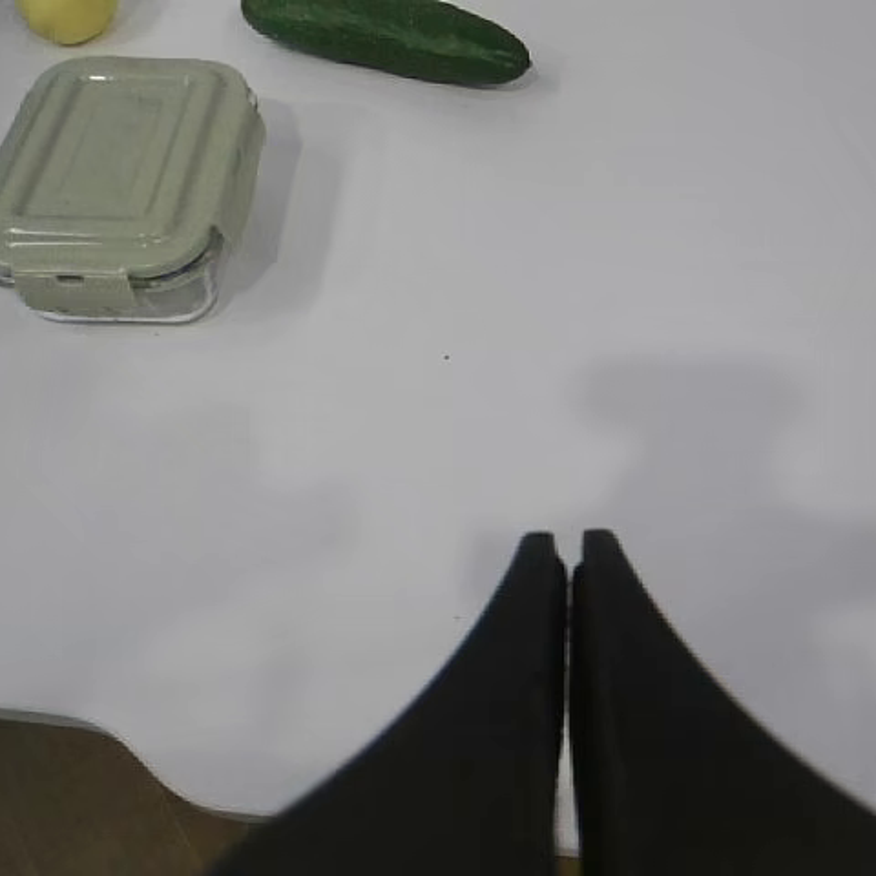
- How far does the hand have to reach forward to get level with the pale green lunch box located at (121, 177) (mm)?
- 308 millimetres
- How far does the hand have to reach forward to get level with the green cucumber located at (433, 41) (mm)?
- 431 millimetres
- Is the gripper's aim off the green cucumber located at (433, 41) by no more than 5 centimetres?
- no
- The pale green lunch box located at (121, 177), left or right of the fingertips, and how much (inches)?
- left: 7 inches
